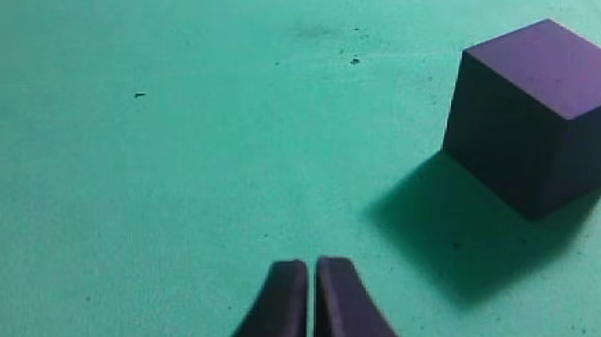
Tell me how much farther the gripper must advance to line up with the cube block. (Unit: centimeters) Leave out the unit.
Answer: 16.0
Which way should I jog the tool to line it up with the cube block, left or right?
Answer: right
